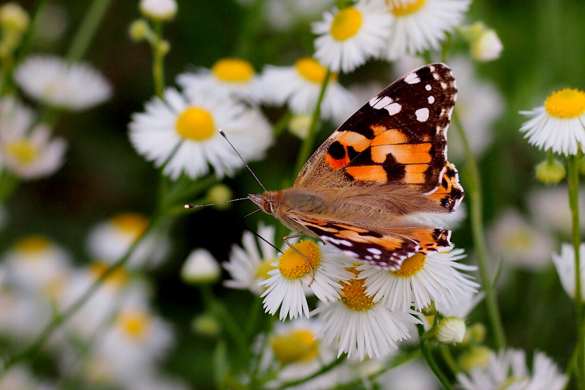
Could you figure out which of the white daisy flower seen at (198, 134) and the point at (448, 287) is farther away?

the white daisy flower seen at (198, 134)

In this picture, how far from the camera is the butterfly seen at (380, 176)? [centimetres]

14.4 cm

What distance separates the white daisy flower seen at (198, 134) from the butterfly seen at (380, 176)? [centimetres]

3.9 cm

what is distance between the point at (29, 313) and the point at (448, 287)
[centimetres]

9.7 cm

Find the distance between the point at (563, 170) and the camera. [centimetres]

13.7 cm

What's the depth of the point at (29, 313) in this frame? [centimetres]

19.0 cm

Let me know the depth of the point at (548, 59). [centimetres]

21.5 cm

